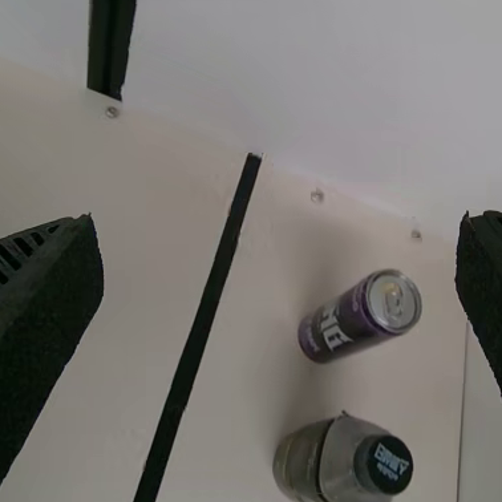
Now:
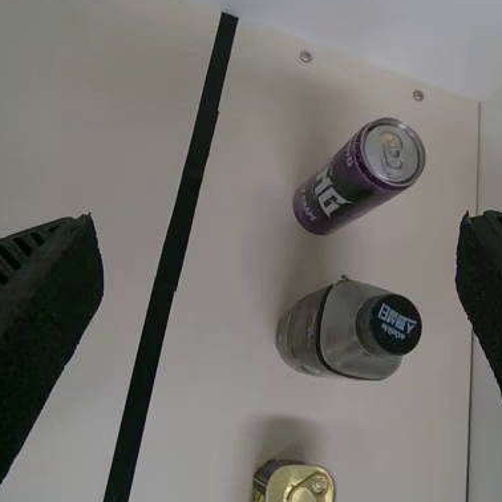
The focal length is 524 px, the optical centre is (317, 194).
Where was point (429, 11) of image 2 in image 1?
[429, 169]
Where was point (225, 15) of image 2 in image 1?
[250, 156]
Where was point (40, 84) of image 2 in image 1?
[85, 209]
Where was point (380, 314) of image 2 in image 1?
[376, 453]
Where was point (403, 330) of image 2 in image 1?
[396, 470]
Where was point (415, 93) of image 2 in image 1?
[413, 233]
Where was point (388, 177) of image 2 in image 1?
[388, 323]
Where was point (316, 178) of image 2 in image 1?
[323, 314]
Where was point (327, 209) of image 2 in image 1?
[330, 343]
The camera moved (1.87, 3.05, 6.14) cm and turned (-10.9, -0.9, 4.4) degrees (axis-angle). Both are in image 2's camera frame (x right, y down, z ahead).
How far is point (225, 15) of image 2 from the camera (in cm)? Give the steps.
Match in image 1: (250, 156)
Lens distortion: small
With the camera's turn undone = (250, 156) rotated by (10.9, 0.9, -4.4) degrees = (250, 59)
Shift in y = 59 - 15 = 44 px
Pixels from centre = 59 - 194 = -135 px
Depth = (focal length * move down - pixels from centre * move ahead) / shift = (524 * 3.05 - (-135) * 6.14) / 44 = (1598.2 - (-828.9)) / 44 = 2427.1 / 44 = 55.2 cm
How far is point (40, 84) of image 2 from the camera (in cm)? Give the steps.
Match in image 1: (85, 209)
Lens distortion: small
With the camera's turn undone = (85, 209) rotated by (10.9, 0.9, -4.4) degrees = (91, 127)
Shift in x = 91 - 40 = 51 px
Pixels from centre = 91 - 317 = -226 px
Depth = (focal length * move right - pixels from centre * move ahead) / shift = (524 * 1.87 - (-226) * 6.14) / 51 = (979.88 - (-1387.64)) / 51 = 2367.52 / 51 = 46.4 cm
